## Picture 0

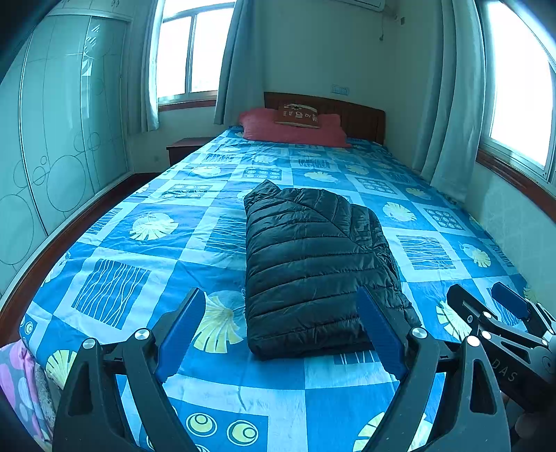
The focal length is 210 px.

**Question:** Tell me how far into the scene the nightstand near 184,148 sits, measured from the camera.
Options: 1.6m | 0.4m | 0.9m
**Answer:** 1.6m

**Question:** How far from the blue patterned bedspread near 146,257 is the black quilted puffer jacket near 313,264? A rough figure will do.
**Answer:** 0.3m

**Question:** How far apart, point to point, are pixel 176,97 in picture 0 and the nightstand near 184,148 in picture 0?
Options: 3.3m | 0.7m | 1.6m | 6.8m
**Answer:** 0.7m

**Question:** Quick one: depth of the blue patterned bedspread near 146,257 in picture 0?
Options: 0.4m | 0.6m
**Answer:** 0.4m

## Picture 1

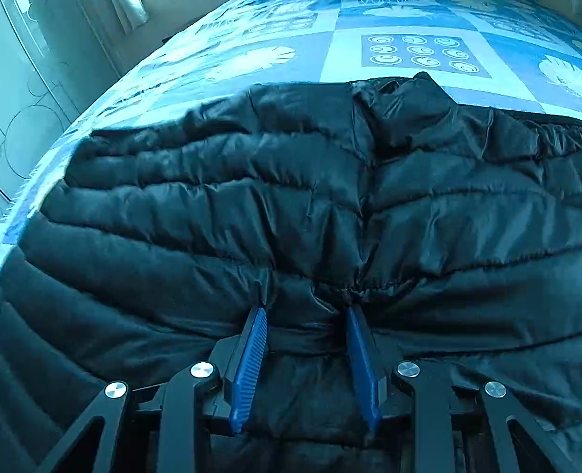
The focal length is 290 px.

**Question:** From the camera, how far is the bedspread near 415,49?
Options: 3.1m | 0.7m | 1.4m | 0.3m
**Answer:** 0.3m

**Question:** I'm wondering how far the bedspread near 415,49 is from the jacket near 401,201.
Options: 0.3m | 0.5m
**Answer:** 0.3m

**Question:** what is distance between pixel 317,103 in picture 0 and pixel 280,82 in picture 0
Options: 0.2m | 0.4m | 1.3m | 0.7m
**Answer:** 0.4m

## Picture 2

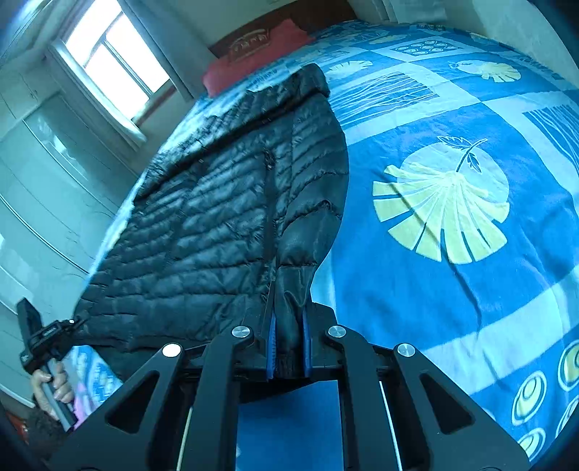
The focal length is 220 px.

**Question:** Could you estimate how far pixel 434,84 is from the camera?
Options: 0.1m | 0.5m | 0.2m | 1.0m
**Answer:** 0.2m

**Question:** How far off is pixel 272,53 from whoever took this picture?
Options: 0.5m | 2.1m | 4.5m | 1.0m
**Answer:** 1.0m

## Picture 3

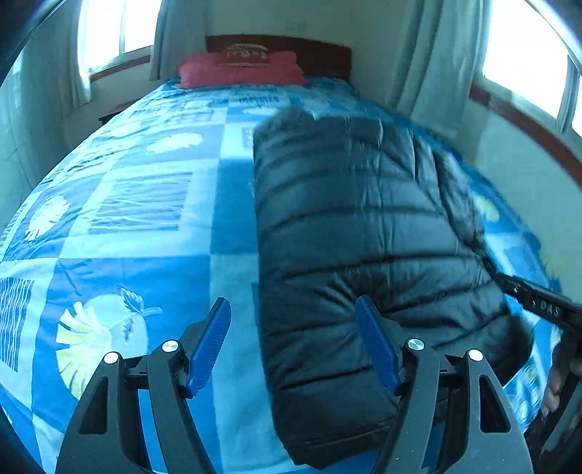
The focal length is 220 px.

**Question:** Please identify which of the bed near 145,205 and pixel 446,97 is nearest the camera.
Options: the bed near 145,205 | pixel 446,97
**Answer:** the bed near 145,205

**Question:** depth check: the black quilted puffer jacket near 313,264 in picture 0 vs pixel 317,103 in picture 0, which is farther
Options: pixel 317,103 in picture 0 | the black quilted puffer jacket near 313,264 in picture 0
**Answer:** pixel 317,103 in picture 0

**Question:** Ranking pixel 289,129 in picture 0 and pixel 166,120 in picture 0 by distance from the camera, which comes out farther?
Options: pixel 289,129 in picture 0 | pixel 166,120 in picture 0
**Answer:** pixel 166,120 in picture 0

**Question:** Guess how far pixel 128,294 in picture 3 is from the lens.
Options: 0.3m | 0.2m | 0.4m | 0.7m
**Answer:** 0.2m

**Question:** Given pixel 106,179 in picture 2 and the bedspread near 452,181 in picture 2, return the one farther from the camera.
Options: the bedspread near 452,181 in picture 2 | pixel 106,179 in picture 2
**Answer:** pixel 106,179 in picture 2

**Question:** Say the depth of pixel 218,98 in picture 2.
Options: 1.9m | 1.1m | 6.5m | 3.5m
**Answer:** 1.1m

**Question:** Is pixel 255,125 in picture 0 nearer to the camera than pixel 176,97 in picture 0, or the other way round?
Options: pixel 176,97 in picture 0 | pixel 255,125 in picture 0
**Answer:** pixel 255,125 in picture 0

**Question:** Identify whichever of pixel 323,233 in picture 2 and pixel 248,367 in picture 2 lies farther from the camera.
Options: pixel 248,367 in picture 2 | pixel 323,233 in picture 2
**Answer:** pixel 323,233 in picture 2

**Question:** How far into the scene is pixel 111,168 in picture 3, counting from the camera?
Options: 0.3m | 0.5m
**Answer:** 0.3m

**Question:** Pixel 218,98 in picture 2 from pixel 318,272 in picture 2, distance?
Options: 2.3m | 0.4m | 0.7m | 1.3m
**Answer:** 1.3m

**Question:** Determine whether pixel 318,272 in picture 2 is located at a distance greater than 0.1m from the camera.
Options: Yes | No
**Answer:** Yes

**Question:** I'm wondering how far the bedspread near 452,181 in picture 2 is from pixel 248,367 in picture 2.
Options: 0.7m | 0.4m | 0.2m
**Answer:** 0.2m

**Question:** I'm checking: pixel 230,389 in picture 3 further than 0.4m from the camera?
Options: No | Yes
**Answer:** No

